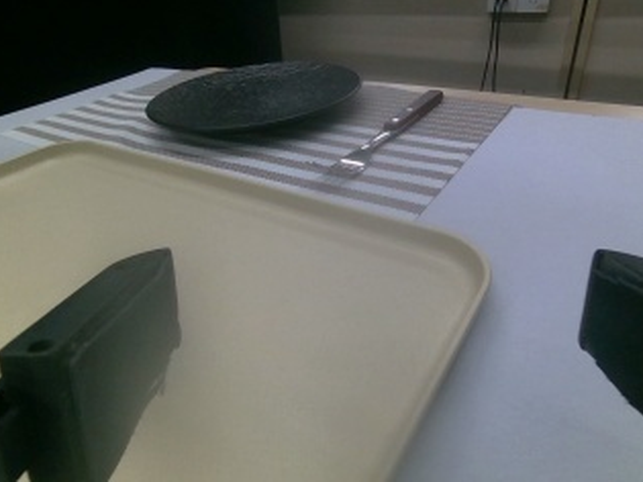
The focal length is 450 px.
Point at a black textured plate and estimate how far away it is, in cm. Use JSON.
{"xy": [254, 92], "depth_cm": 47.2}
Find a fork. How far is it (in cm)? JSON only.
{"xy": [386, 131], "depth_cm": 36.4}
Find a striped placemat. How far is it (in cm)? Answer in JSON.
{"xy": [448, 154], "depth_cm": 32.7}
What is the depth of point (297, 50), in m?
1.71
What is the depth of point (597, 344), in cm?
8.3
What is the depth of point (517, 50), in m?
1.37
